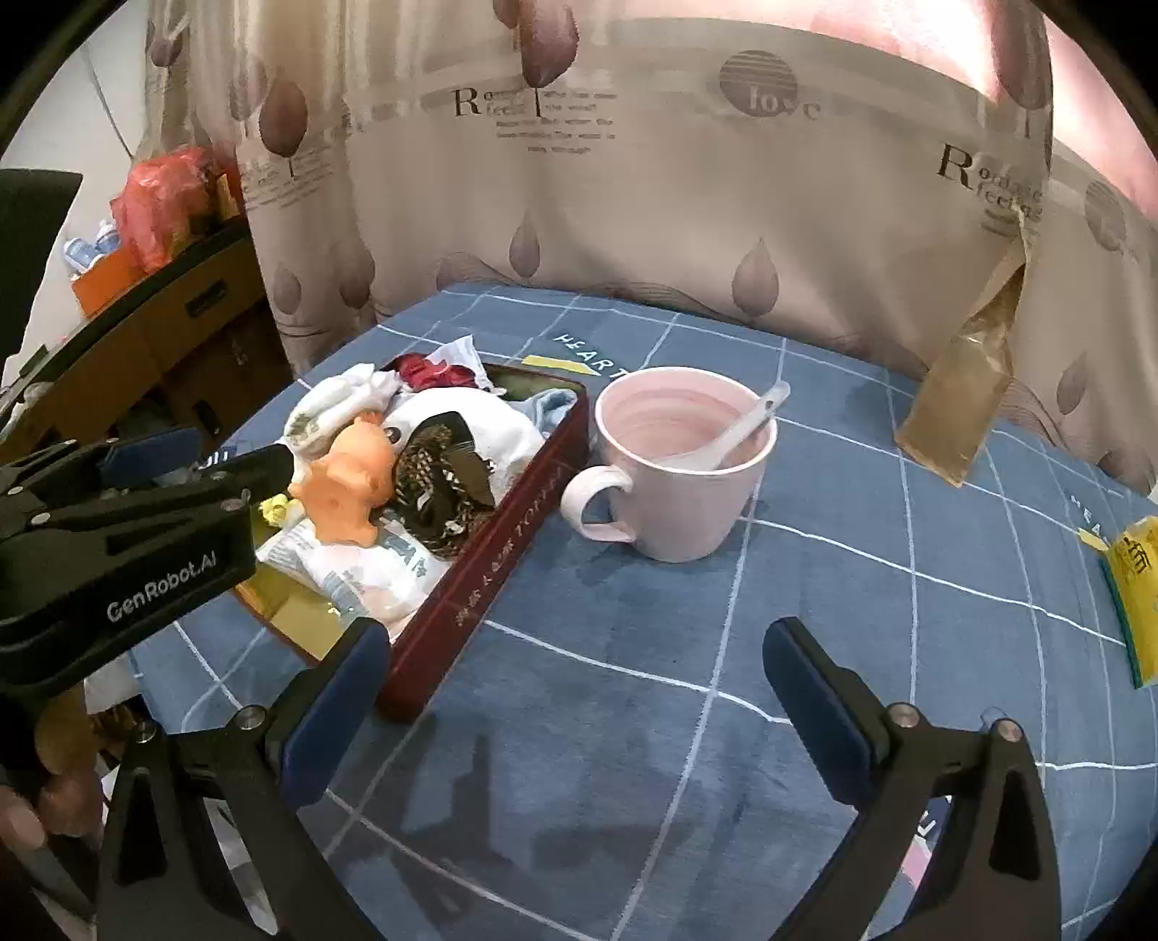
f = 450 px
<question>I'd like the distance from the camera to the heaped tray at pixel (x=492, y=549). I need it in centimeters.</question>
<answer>21.8 cm</answer>
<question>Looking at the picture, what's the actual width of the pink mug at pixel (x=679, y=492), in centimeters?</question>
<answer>8.5 cm</answer>
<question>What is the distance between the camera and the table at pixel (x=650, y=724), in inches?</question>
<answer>7.1 in</answer>
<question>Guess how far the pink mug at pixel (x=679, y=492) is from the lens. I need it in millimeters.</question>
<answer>202 mm</answer>
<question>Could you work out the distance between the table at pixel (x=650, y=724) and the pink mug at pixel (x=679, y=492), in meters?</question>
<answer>0.108 m</answer>
